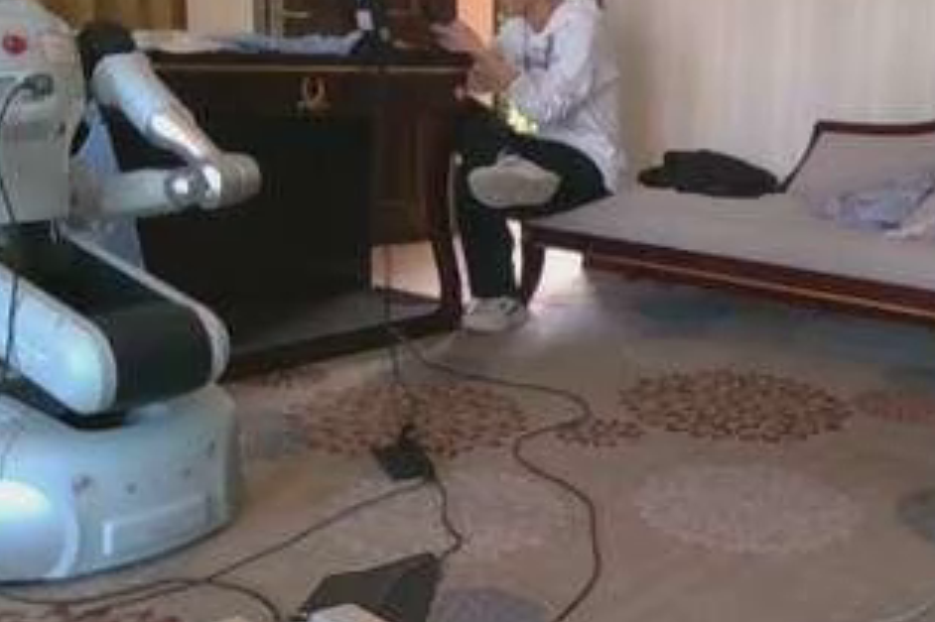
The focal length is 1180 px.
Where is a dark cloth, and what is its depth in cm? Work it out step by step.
Pixel: (716, 174)
Endpoints: (658, 165), (779, 182)
Size in the image = √((779 − 658)² + (182 − 165)²) = 122 px
Actual size ≈ 42.8 cm
Distance from the camera = focal length × actual size / size in the image = 1180 × 42.8 / 122 = 414.0 cm
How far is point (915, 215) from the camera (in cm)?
319.9
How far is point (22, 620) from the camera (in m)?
1.736
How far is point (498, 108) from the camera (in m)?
3.539
